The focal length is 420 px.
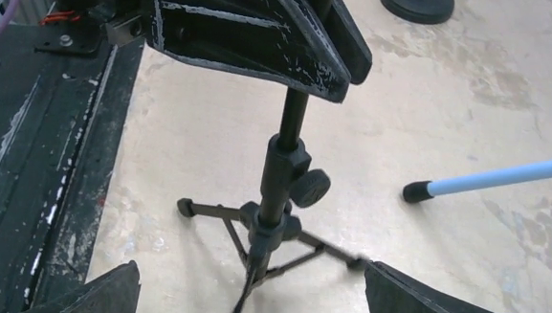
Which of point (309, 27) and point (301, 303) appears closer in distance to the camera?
point (309, 27)

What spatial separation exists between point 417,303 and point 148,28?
0.142 metres

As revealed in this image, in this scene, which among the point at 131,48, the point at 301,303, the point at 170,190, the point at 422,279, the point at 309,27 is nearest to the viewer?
the point at 309,27

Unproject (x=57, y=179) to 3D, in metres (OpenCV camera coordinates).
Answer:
(-0.199, 0.021, 0.369)

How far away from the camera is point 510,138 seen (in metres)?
0.481

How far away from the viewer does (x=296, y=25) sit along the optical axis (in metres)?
0.152

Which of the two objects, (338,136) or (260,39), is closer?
(260,39)

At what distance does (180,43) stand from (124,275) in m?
0.099

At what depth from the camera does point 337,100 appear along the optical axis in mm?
164

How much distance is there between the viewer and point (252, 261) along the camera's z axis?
0.276m

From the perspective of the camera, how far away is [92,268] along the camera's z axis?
32.6 centimetres

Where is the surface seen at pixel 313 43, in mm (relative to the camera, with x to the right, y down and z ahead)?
(13, -41, 154)

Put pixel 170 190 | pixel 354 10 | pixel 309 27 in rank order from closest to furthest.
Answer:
pixel 309 27
pixel 170 190
pixel 354 10

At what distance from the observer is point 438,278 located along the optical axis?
0.359 meters

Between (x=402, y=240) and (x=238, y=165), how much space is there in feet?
0.553

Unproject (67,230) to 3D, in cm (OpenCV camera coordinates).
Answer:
(-17.8, 6.3, 34.4)

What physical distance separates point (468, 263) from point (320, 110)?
0.215m

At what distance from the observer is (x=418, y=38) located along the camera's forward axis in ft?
1.919

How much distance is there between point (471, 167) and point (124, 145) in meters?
0.359

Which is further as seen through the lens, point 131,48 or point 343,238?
point 131,48

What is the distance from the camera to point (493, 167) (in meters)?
0.449

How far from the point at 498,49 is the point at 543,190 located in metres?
0.245

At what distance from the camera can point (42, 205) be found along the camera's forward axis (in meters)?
0.350
